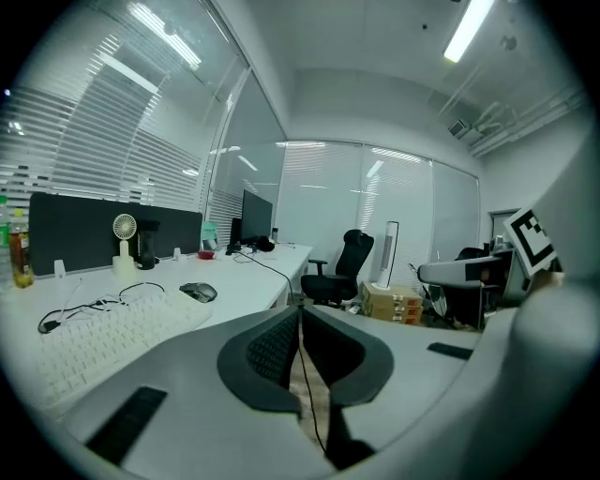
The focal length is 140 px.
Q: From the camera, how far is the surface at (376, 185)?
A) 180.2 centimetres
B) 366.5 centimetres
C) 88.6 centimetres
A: A) 180.2 centimetres
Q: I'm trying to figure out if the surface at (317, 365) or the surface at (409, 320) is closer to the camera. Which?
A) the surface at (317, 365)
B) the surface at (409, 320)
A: A) the surface at (317, 365)
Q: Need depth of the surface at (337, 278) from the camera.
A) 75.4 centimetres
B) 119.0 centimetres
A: B) 119.0 centimetres
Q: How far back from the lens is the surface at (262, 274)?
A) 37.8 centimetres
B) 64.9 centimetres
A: B) 64.9 centimetres
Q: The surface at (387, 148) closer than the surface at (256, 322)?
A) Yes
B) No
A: B) No
